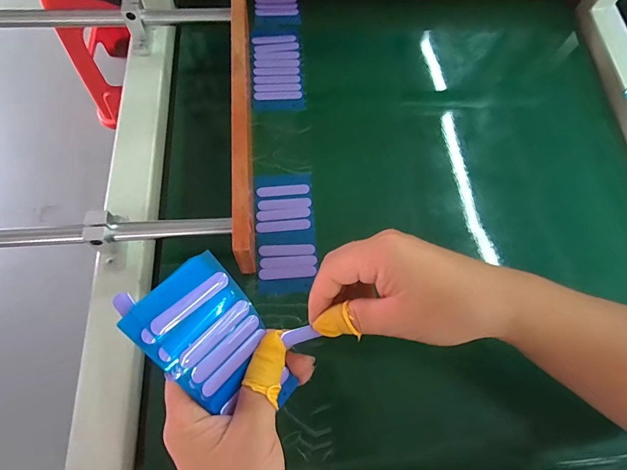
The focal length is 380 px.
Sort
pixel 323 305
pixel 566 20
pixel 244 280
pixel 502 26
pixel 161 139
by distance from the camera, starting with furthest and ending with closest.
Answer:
pixel 502 26, pixel 566 20, pixel 161 139, pixel 244 280, pixel 323 305

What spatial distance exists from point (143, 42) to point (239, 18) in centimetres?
11.8

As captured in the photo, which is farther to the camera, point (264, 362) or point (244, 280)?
point (244, 280)

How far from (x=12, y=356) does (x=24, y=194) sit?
554mm

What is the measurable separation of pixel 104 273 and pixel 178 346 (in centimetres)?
15.3

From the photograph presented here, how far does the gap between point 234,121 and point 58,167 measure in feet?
4.080

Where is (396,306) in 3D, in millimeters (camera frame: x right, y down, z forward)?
(49, 43, 228)

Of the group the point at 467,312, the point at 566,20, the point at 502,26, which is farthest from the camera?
the point at 502,26

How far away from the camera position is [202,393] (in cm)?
21.9

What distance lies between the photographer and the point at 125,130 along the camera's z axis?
377 millimetres

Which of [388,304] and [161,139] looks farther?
[161,139]

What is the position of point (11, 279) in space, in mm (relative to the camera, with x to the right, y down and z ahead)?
(-989, 145, 1239)

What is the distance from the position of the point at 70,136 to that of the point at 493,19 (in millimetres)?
1331

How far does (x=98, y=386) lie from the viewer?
291mm

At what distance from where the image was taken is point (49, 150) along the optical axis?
1.317 metres

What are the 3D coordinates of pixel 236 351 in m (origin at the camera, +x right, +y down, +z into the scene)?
(-0.048, 0.072, 0.234)

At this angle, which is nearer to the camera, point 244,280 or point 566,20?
point 244,280

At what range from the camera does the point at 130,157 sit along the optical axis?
1.209 feet

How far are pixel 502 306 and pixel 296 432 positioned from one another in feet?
0.611

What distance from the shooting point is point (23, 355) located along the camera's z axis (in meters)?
1.312

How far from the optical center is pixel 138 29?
0.396m

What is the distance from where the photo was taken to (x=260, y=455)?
21.0cm

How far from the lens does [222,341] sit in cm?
22.9
